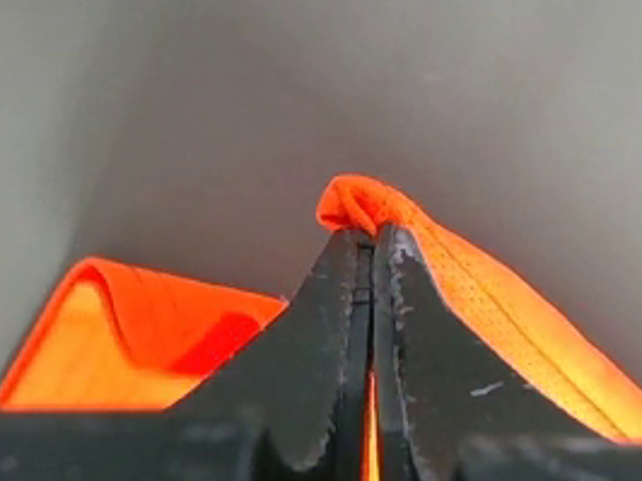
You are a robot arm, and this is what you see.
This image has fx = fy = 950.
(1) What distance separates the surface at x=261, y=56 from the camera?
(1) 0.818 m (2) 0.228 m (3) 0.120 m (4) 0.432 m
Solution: (2)
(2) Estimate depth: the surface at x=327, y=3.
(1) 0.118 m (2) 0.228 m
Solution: (2)
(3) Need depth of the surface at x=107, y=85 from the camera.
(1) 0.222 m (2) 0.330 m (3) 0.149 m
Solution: (1)
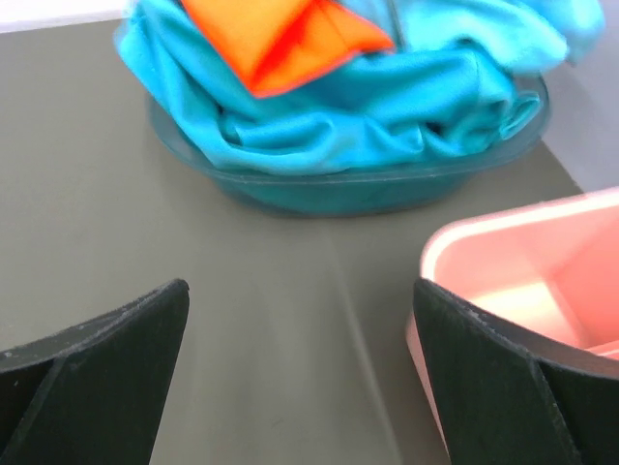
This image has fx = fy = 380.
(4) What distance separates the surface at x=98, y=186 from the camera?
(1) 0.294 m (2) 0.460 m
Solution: (1)
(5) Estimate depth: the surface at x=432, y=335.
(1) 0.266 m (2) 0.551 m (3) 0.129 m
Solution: (3)
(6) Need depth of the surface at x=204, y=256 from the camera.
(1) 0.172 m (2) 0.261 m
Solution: (2)
